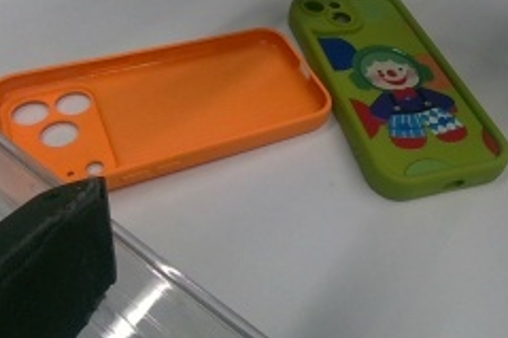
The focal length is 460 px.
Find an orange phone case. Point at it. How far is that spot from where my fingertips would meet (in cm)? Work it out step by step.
Where the fingertips would meet: at (334, 194), depth ≈ 11.4 cm
Orange phone case: at (158, 105), depth ≈ 23.3 cm
Ahead = object depth - fingertip depth = 23.3 - 11.4 = 11.9 cm
Right of the fingertips ≈ -7.9 cm
Down from the fingertips ≈ -3.7 cm
Straight-line distance = sqrt(ahead^2 + right^2 + down^2) = sqrt(11.9^2 + (-7.9)^2 + (-3.7)^2) = 14.8 cm
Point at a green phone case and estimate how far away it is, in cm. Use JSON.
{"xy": [398, 90], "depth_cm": 24.7}
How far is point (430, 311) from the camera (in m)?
0.184
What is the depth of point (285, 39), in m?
0.267
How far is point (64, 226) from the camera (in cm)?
7.1
